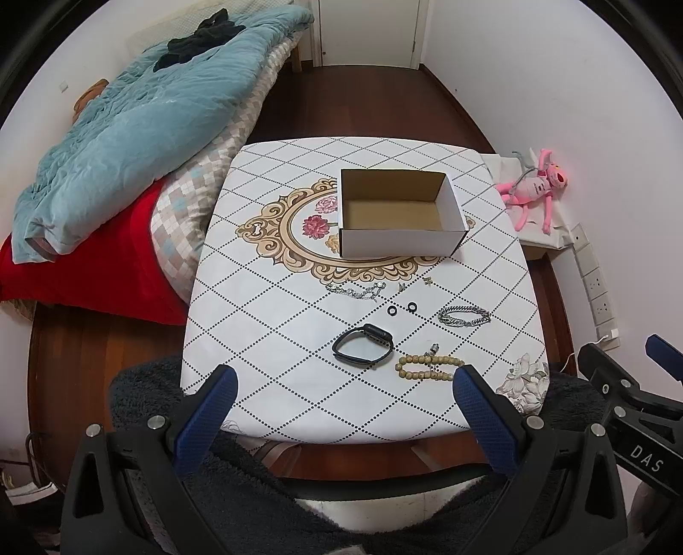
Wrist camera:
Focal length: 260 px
Along the viewing direction, how far away is point x=289, y=68?
a: 85 cm b: 323 cm c: 629 cm d: 166 cm
Answer: d
Along the viewing direction, how far away is point x=256, y=471?
a: 26 cm b: 15 cm
Answer: a
Along the viewing direction, how far away is point x=137, y=217?
a: 36 cm b: 17 cm c: 25 cm
Answer: a
Along the viewing direction, how far away is point x=198, y=406?
a: 5 cm b: 3 cm c: 7 cm d: 2 cm
Answer: c
Along the viewing direction, how far away is point x=148, y=226?
a: 26 cm b: 76 cm c: 53 cm d: 37 cm
Answer: d
